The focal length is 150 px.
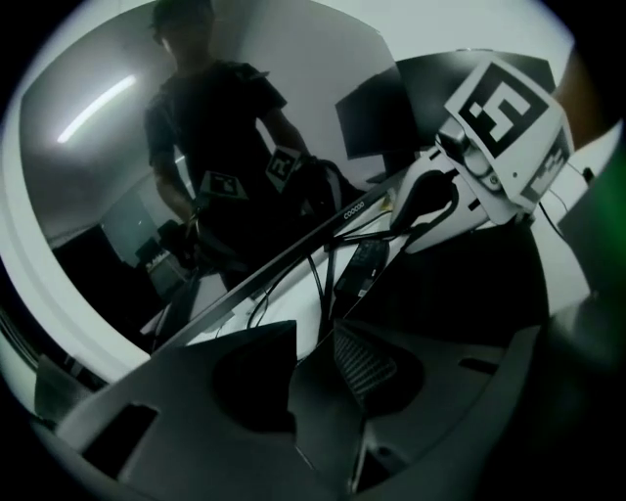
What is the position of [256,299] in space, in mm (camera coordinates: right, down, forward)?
(-111, 95, 266)

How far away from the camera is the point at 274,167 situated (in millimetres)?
126

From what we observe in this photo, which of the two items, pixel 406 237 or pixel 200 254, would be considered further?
pixel 406 237

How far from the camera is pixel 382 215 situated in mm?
350

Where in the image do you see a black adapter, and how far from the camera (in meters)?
(362, 270), 0.217 meters

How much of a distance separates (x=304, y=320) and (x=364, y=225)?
246mm

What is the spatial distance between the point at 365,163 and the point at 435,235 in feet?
0.454

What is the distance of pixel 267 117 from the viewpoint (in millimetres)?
105

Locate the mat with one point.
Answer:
(460, 293)

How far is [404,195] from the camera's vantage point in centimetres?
15.2

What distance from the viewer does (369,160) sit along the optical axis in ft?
0.633

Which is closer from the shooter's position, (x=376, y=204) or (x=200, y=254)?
(x=200, y=254)

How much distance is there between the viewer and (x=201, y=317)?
116mm

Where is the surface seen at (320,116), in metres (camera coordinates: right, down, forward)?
(0.007, -0.150, 0.131)

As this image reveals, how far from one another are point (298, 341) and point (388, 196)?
1.445 ft

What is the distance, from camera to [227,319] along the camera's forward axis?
0.240 m

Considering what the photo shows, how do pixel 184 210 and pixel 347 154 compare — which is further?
pixel 347 154

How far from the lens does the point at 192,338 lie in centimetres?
11.3

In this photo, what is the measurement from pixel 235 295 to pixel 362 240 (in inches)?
9.39
